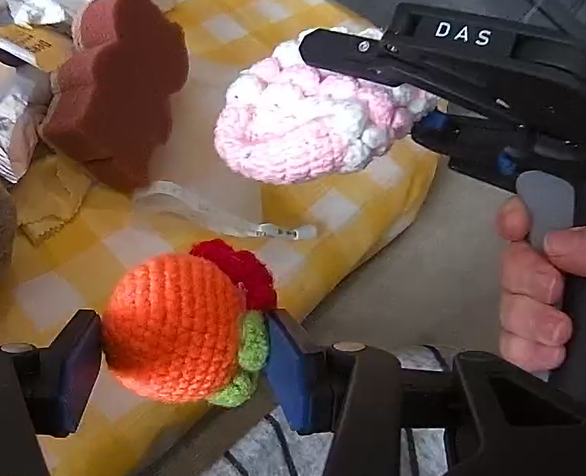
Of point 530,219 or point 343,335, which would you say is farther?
point 343,335

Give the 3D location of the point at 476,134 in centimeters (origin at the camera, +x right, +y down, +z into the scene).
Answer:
(8.7, -4.6, 26.2)

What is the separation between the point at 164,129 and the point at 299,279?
0.12 metres

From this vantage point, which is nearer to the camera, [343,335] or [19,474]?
[19,474]

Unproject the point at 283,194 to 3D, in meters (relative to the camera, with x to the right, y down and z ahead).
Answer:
(-0.006, -0.028, 0.376)

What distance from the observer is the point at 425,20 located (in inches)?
7.60

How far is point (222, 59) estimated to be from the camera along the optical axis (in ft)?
1.38

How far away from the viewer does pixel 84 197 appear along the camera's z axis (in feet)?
1.01

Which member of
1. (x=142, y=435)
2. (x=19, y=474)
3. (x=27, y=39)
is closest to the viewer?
(x=19, y=474)

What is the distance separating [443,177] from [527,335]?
328mm

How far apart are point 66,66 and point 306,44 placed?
128 mm

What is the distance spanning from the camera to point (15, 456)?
0.215ft

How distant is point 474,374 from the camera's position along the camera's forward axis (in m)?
0.10

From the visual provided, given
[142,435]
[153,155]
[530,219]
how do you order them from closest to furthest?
1. [530,219]
2. [142,435]
3. [153,155]

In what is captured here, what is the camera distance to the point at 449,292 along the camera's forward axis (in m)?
0.42

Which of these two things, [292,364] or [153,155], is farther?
[153,155]

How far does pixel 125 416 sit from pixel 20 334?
64mm

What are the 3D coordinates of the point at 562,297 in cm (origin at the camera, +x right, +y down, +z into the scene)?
(9.5, 2.2, 19.0)

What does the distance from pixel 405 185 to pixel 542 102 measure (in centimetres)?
25.1

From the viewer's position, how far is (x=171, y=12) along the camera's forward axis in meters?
0.42

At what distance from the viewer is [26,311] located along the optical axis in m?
0.27

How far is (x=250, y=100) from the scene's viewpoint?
0.27 meters

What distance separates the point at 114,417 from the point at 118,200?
4.92 inches
